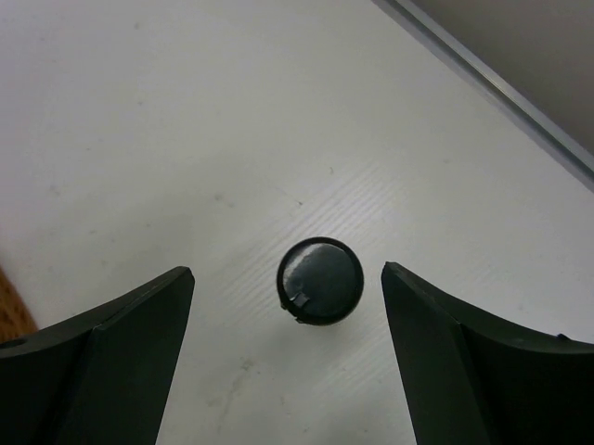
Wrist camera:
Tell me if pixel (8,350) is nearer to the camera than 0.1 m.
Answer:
yep
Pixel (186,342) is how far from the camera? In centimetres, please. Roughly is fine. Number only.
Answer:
27
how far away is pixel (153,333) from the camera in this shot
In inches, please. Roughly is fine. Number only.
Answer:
4
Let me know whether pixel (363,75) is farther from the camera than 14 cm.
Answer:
yep
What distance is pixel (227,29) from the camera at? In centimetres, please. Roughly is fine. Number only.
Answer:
35
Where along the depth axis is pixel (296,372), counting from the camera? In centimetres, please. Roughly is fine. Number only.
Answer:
26
